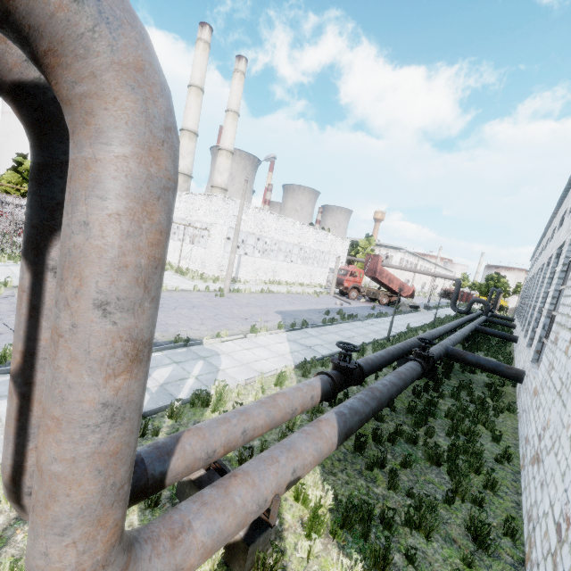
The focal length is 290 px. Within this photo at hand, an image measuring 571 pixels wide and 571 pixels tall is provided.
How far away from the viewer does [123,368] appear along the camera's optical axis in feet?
5.72

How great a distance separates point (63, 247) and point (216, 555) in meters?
4.06

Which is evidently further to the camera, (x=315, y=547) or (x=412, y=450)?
(x=412, y=450)

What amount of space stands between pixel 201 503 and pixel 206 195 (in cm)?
2794

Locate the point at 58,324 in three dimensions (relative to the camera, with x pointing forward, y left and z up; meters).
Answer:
(1.62, 1.29, -0.22)

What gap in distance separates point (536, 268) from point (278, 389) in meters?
30.1

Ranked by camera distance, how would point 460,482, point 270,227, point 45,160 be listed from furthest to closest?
1. point 270,227
2. point 460,482
3. point 45,160

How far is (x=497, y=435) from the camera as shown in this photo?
8078 millimetres

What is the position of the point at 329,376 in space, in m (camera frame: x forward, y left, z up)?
(7.01, -1.08, -2.22)

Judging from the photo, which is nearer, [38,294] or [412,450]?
[38,294]

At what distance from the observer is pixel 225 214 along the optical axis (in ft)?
88.3

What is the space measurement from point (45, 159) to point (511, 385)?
1786 cm

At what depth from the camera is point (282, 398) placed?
556 cm

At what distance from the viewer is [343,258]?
46688 millimetres

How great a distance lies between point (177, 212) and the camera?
3095cm

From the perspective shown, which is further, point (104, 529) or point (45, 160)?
point (45, 160)

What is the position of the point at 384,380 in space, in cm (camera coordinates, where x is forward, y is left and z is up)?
(755, -263, -251)

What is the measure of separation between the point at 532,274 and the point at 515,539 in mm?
36500

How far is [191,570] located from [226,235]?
26.4 metres

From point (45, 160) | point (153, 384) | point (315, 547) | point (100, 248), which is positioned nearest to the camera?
point (100, 248)

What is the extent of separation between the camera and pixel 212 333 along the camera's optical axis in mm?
12312

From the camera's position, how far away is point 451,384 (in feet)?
39.6

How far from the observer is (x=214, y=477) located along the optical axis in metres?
4.34
